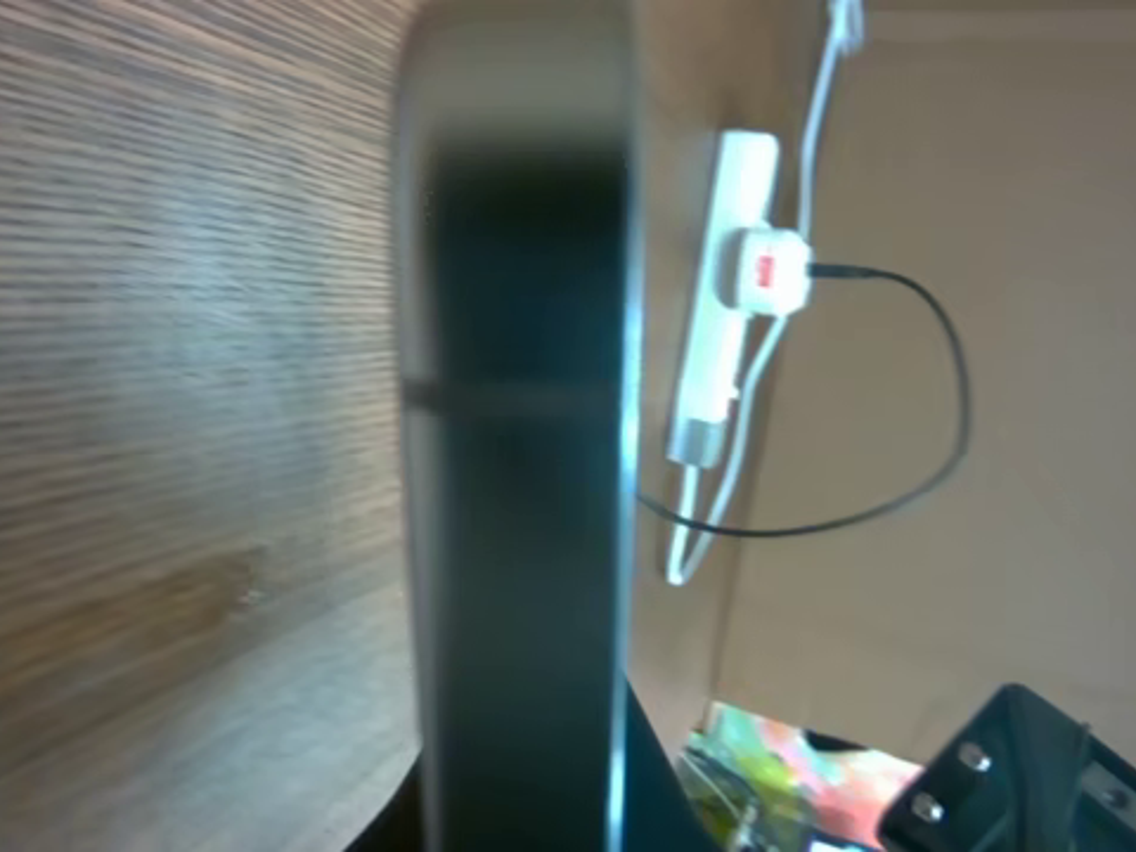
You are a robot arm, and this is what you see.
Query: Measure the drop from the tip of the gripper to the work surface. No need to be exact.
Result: 9 cm
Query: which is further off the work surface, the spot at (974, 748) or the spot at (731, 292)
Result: the spot at (974, 748)
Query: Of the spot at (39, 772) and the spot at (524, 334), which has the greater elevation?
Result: the spot at (524, 334)
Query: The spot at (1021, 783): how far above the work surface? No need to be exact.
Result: 18 cm
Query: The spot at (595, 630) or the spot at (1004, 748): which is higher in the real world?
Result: the spot at (1004, 748)
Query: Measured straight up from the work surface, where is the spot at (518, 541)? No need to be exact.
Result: 10 cm
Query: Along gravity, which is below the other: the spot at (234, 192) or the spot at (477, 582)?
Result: the spot at (234, 192)
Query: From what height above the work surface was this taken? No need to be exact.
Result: 12 cm
